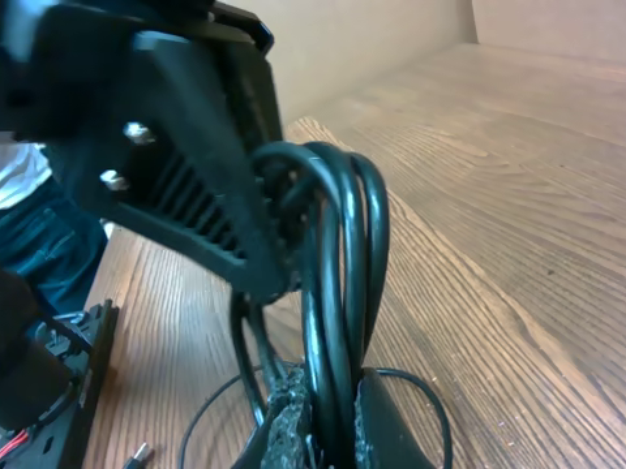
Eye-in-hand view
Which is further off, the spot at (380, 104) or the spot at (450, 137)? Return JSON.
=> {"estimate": "spot at (380, 104)"}
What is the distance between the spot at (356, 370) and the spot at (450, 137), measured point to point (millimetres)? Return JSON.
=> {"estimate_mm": 539}
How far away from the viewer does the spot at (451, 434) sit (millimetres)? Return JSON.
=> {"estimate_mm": 256}
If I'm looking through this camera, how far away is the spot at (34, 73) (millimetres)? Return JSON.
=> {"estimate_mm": 109}
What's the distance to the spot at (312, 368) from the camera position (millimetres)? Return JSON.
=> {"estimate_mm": 85}
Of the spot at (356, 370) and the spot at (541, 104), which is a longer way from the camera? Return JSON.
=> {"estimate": "spot at (541, 104)"}
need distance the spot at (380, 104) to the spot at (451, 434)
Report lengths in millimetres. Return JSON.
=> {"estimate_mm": 641}
